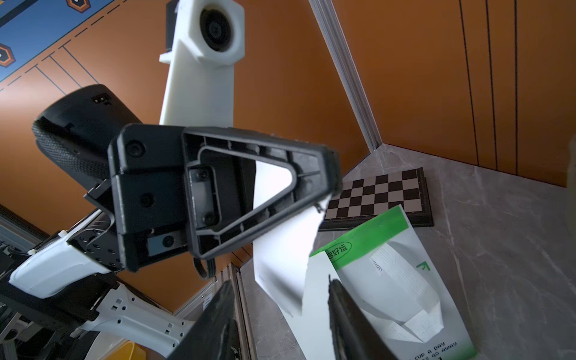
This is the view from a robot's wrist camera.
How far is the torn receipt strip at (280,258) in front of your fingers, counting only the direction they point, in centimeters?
Close to 0.7 cm.
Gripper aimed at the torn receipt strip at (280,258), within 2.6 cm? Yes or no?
yes
